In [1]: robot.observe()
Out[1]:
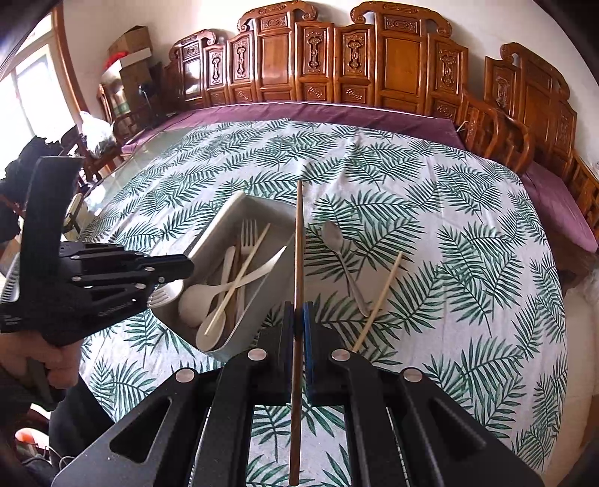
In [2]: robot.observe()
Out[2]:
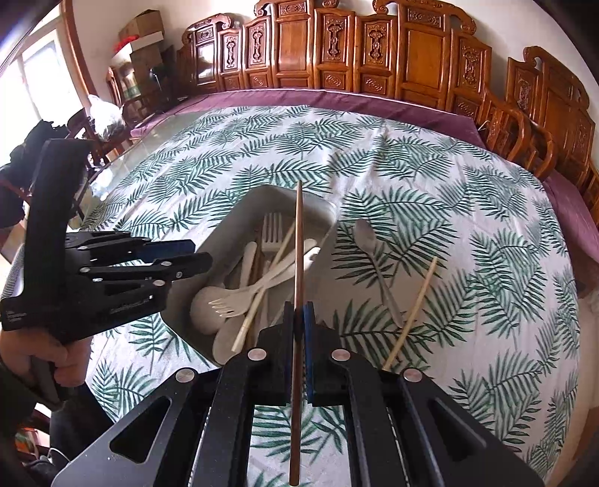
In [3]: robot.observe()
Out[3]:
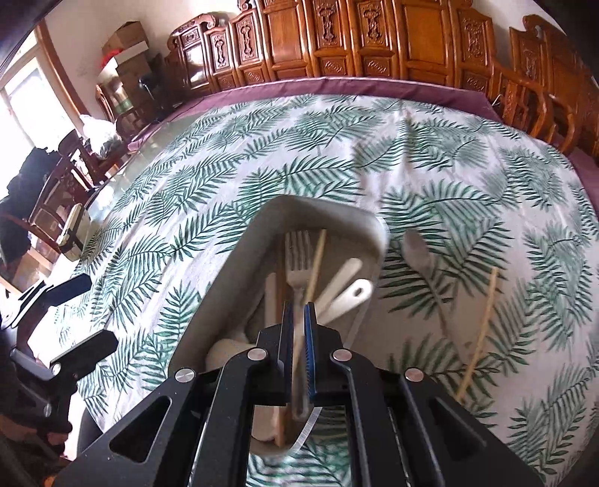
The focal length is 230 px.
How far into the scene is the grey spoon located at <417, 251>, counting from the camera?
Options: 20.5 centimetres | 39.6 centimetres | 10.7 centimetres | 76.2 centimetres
20.5 centimetres
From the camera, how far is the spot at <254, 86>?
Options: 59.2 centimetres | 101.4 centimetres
101.4 centimetres
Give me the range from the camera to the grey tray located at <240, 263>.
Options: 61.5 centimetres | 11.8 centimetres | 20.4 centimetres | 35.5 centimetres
20.4 centimetres
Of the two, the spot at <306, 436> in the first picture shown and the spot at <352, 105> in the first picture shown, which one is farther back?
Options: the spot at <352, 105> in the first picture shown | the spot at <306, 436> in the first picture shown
the spot at <352, 105> in the first picture shown
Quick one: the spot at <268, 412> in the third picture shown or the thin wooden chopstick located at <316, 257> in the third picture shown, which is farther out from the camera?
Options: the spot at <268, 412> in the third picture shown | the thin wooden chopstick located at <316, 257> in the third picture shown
the thin wooden chopstick located at <316, 257> in the third picture shown
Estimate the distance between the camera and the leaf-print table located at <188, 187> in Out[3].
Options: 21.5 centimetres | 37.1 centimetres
37.1 centimetres
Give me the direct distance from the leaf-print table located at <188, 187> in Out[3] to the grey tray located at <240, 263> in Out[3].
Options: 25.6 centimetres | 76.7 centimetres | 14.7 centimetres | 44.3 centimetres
25.6 centimetres
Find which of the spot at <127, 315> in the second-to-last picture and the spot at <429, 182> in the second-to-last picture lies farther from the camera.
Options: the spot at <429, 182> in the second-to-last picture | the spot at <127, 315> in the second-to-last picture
the spot at <429, 182> in the second-to-last picture
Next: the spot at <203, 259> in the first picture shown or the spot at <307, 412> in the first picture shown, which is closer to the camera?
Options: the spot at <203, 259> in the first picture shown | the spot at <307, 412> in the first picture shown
the spot at <307, 412> in the first picture shown
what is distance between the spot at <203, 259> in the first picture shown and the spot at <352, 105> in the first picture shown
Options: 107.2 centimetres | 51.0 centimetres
107.2 centimetres
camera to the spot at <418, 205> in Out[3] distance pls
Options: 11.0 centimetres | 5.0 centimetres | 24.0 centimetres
24.0 centimetres
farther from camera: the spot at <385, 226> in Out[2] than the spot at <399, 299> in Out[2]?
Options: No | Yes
Yes
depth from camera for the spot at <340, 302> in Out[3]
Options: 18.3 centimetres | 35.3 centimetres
18.3 centimetres
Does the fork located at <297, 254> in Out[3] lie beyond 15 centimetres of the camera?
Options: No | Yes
Yes
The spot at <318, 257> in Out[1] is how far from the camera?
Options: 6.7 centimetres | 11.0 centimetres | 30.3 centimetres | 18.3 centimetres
30.3 centimetres
